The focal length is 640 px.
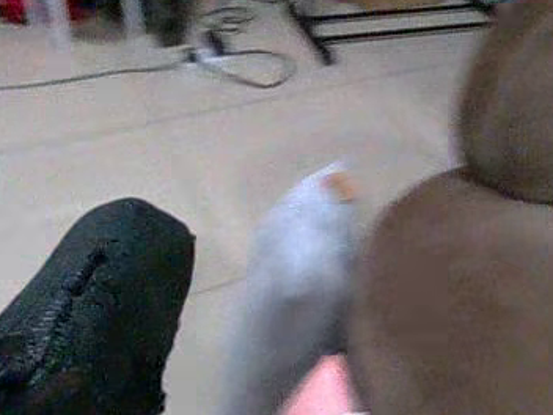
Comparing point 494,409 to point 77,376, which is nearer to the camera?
point 77,376

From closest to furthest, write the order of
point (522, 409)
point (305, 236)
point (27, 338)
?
point (27, 338), point (522, 409), point (305, 236)

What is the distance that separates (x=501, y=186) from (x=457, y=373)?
29.1 centimetres

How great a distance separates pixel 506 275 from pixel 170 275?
61.8 cm

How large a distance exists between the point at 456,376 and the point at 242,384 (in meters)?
0.31

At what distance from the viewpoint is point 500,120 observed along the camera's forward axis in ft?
2.38

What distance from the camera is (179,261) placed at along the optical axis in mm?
98

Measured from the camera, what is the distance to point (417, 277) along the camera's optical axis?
0.67m

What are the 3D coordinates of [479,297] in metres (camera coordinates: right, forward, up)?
(0.206, 0.631, -0.092)

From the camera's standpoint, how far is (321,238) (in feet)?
2.43

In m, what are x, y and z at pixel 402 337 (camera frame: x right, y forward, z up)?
(0.124, 0.619, -0.127)

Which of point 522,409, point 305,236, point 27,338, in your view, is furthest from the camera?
point 305,236

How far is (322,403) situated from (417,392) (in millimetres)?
113

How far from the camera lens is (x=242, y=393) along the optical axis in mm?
807

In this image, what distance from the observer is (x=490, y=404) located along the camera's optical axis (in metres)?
0.55

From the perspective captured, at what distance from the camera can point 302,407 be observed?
0.66 metres

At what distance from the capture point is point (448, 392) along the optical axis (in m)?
0.57

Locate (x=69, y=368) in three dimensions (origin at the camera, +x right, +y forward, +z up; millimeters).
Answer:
(-21, 69, -16)

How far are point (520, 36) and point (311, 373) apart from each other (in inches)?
17.43

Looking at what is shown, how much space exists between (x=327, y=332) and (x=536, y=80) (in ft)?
1.22

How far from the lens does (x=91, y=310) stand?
73 millimetres

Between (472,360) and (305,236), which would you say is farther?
(305,236)
